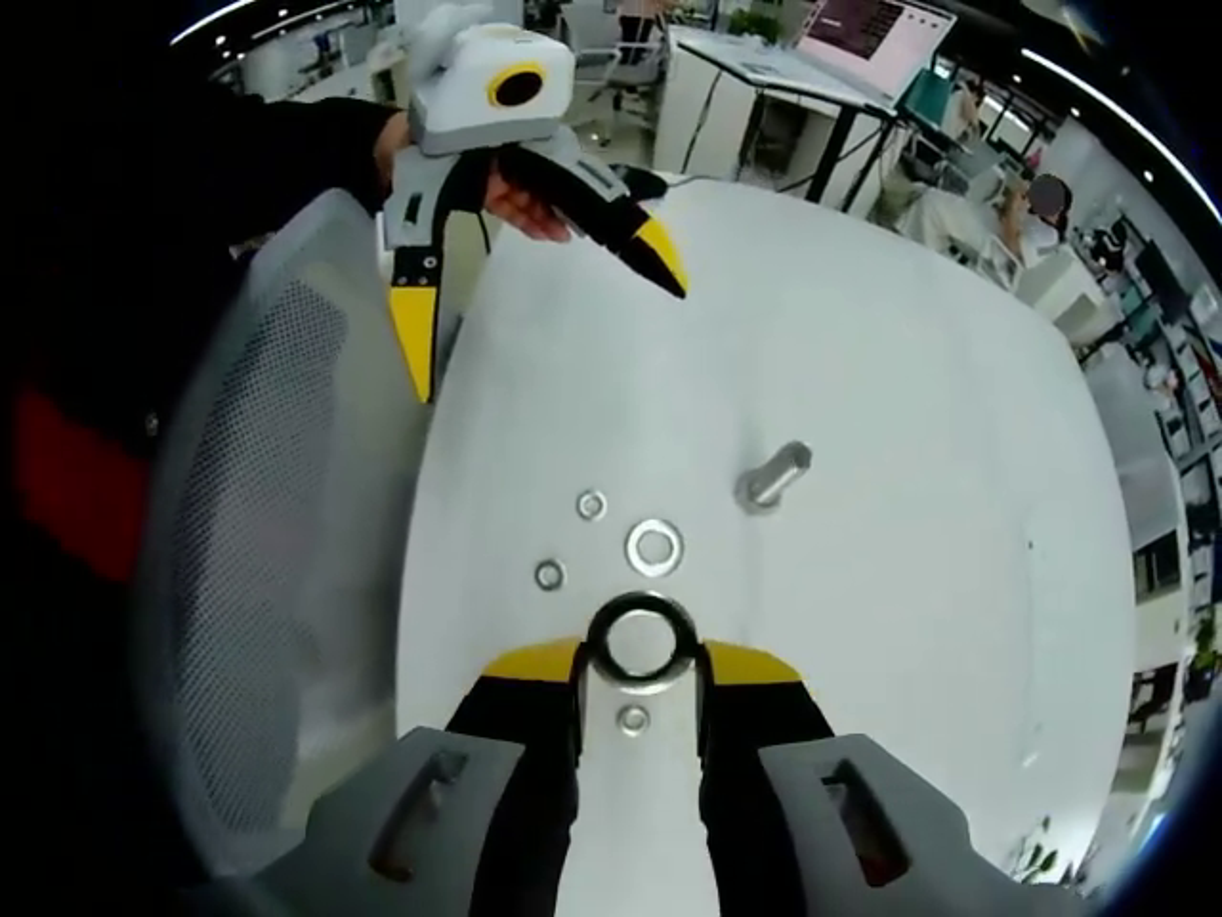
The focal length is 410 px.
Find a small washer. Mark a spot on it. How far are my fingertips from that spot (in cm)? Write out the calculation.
Where the fingertips would meet: pixel (637, 653), depth ≈ 12.5 cm
Small washer: pixel (655, 526), depth ≈ 25.3 cm
Forward = object depth - fingertip depth = 25.3 - 12.5 = 12.8 cm
Right of the fingertips ≈ 1.5 cm
Down from the fingertips ≈ -2.5 cm
Distance = √(forward² + right² + down²) = √(12.8² + 1.5² + (-2.5)²) = 13.1 cm
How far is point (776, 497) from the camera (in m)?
0.250
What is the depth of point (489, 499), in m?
0.253
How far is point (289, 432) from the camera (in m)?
0.171
